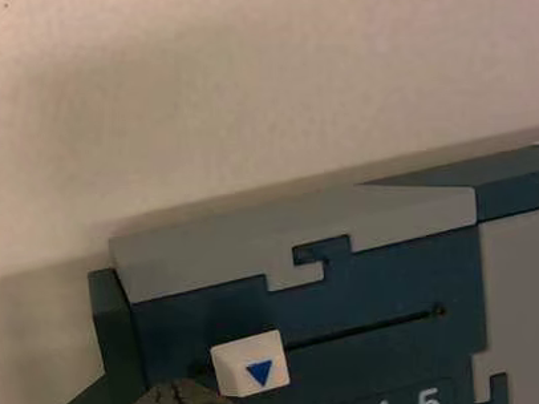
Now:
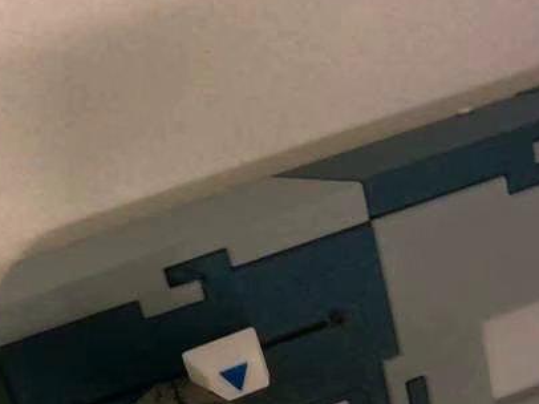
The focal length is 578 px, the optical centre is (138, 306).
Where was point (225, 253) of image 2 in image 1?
[347, 238]
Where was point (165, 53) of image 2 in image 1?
[268, 60]
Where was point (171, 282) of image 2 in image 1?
[297, 260]
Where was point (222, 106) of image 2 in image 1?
[314, 115]
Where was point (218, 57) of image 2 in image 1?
[315, 70]
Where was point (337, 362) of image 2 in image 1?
[432, 351]
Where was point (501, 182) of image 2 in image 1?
out of view
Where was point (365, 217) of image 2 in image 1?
[474, 220]
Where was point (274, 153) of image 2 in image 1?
[355, 164]
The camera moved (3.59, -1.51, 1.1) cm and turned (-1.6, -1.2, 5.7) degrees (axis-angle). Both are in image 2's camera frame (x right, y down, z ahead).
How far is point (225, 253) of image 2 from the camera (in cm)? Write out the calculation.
In image 1: (347, 238)
Lens distortion: small
With the camera's turn undone = (347, 238) rotated by (1.6, 1.2, -5.7) degrees = (353, 200)
Parallax in x = 353 - 225 = 128 px
Pixels from centre = 353 - 138 = 215 px
Depth = (focal length * move right - pixels from centre * move ahead) / parallax = (578 * 3.59 - 215 * 1.1) / 128 = (2075.02 - 236.5) / 128 = 1838.52 / 128 = 14.4 cm
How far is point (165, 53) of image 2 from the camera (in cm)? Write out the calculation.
In image 1: (268, 60)
Lens distortion: small
With the camera's turn undone = (268, 60) rotated by (1.6, 1.2, -5.7) degrees = (256, 27)
Parallax in x = 256 - 165 = 91 px
Pixels from centre = 256 - 138 = 118 px
Depth = (focal length * move right - pixels from centre * move ahead) / parallax = (578 * 3.59 - 118 * 1.1) / 91 = (2075.02 - 129.8) / 91 = 1945.22 / 91 = 21.4 cm
